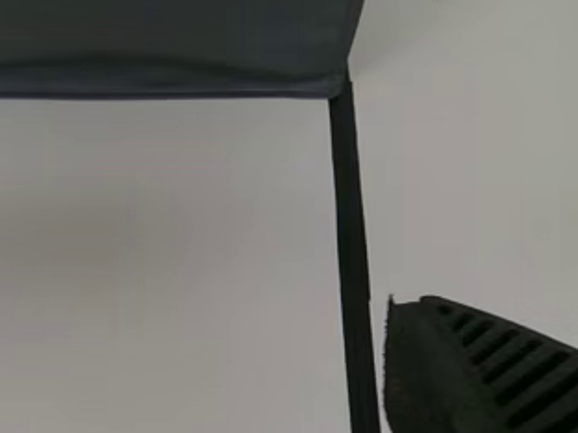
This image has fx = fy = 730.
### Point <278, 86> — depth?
~21.1 in

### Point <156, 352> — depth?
~17.2 in

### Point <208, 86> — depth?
~20.7 in

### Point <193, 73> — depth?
~20.3 in

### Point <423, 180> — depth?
~20.6 in

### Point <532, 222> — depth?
~20.3 in

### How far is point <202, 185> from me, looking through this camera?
~19.7 in

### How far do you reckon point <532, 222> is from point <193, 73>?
~10.1 in

